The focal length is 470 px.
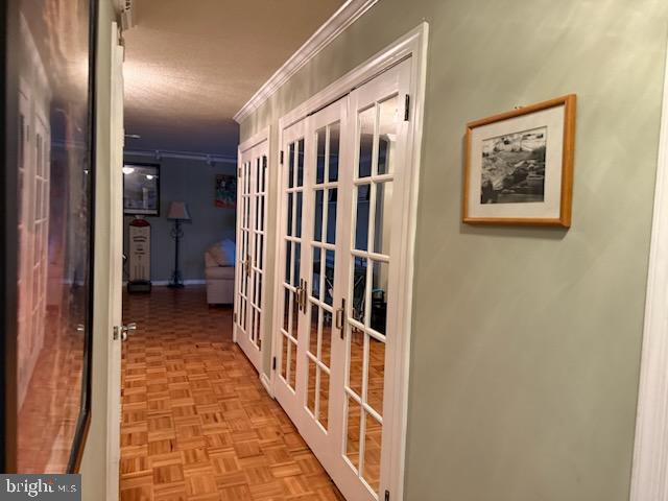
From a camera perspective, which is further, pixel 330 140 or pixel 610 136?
pixel 330 140

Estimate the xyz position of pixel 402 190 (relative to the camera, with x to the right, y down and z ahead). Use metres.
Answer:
(0.26, -0.22, 1.74)

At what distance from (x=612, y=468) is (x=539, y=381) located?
24cm

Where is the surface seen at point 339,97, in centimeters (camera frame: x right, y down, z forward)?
(3, -77, 235)

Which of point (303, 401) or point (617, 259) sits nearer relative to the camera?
point (617, 259)

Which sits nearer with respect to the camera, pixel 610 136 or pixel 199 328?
pixel 610 136

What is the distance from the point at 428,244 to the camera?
1609 mm

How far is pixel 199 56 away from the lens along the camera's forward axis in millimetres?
3016

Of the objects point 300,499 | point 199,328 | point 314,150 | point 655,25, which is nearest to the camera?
point 655,25

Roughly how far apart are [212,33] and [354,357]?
1.94m

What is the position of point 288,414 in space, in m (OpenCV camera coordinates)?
(-0.30, 1.10, 3.12)

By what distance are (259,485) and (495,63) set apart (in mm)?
2172

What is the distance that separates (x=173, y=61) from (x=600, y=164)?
9.41 feet

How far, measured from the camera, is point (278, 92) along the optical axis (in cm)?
348

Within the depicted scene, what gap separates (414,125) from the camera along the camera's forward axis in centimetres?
165

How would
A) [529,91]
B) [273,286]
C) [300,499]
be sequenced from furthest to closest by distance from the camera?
[273,286]
[300,499]
[529,91]

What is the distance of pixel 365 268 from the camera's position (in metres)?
2.08

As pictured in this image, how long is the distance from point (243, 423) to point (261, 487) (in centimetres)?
74

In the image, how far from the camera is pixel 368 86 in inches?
79.8

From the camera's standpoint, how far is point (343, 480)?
2262mm

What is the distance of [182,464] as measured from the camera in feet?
8.27

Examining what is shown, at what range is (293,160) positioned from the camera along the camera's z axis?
3111 mm

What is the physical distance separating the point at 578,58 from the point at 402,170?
739mm
